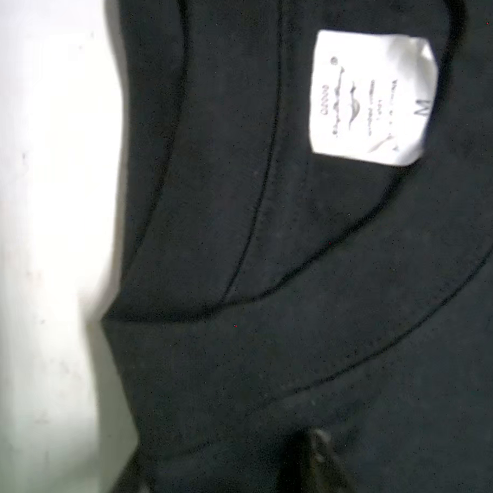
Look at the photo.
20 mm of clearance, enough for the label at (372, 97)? nope
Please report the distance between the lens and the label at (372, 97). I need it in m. 0.089
